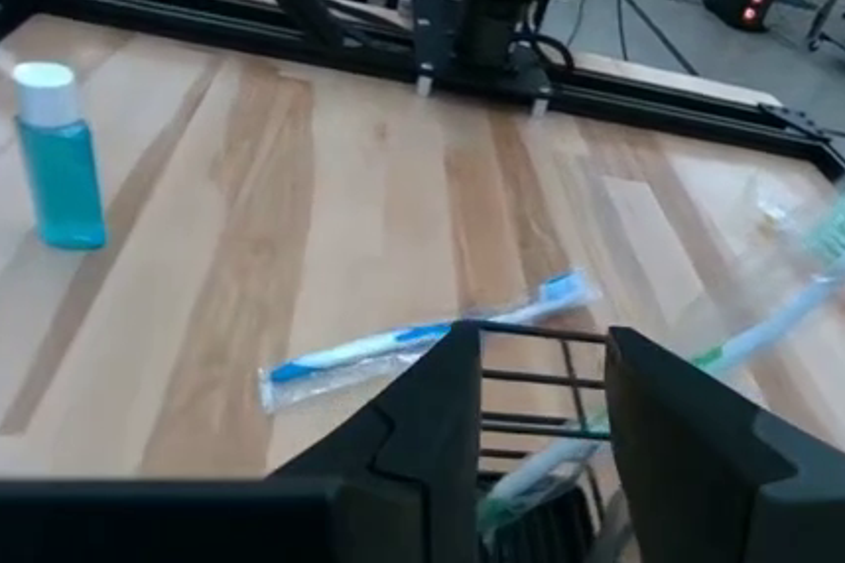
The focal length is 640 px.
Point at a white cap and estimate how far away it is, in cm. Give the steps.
Location: (42, 79)
Opposite edges: (41, 62), (51, 126)
Span in pixels = √((51 − 41)² + (126 − 62)²) = 65 px
Actual span ≈ 2.8 cm
Distance = focal length × actual span / span in pixels = 640 × 2.8 / 65 = 27.6 cm
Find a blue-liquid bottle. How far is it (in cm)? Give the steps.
Location: (56, 138)
Opposite edges: (27, 161), (93, 150)
Span in pixels = √((93 − 27)² + (161 − 150)²) = 67 px
Actual span ≈ 2.8 cm
Distance = focal length × actual span / span in pixels = 640 × 2.8 / 67 = 26.7 cm
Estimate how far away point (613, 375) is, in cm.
9.4
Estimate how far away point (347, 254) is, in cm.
36.7
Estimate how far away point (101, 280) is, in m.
0.306
